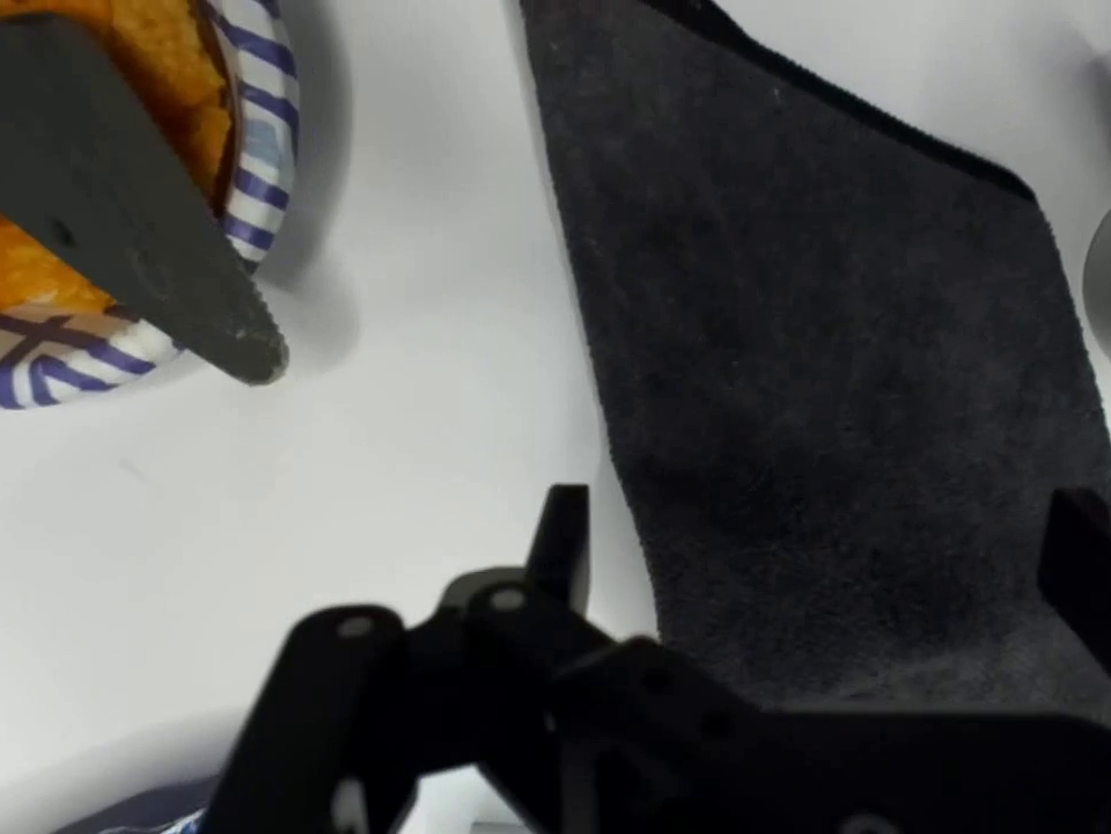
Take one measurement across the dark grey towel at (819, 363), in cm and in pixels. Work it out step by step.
Real size: about 14.6 cm
Opposite edges: (604, 410), (1073, 309)
Size in pixels = sqrt((1073 - 604)^2 + (410 - 309)^2) = 480 px
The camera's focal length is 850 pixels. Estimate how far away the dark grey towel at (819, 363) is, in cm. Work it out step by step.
Depth = focal length * real size / size in pixels = 850 * 14.6 / 480 = 25.9 cm
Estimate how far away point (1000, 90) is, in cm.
26.2
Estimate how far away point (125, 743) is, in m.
0.262
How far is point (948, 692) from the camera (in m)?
0.241
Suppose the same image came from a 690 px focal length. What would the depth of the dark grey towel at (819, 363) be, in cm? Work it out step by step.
Depth = focal length * real size / size in pixels = 690 * 14.6 / 480 = 21.0 cm
